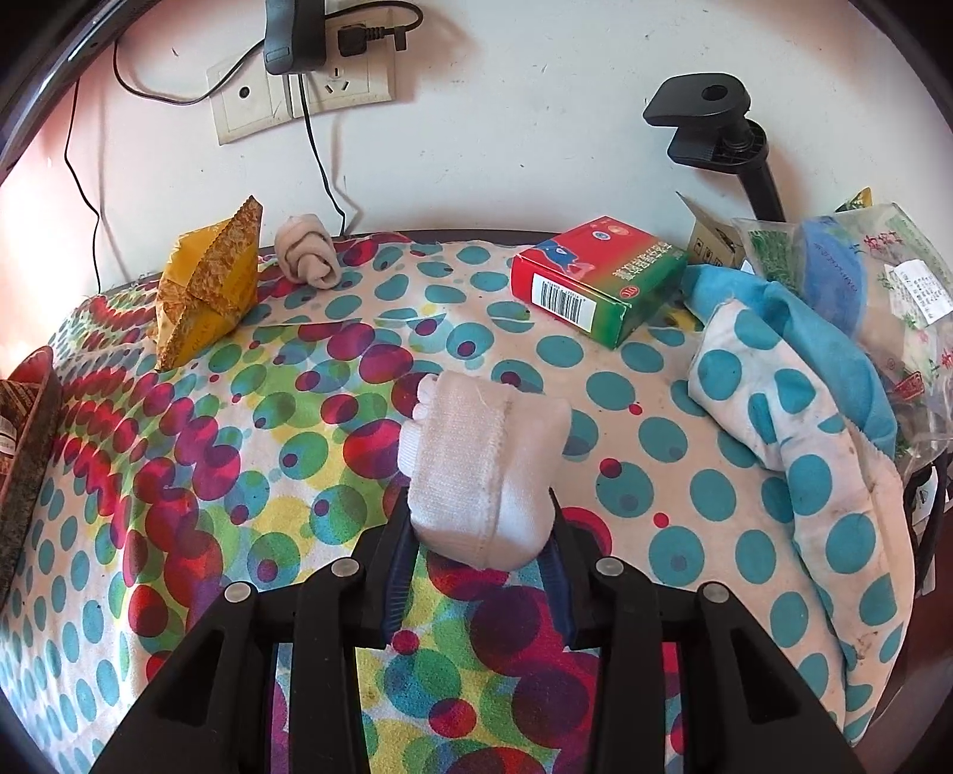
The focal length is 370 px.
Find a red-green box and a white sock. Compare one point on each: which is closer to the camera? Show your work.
Red-green box: pixel (603, 275), depth ~ 17.9 cm
White sock: pixel (481, 447), depth ~ 9.4 cm
Compare the depths: 9.4 < 17.9
Answer: white sock
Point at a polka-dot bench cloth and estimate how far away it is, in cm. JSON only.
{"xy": [246, 463], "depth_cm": 14.3}
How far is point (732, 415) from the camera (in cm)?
14.2
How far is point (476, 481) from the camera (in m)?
0.09
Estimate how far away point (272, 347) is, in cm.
19.4
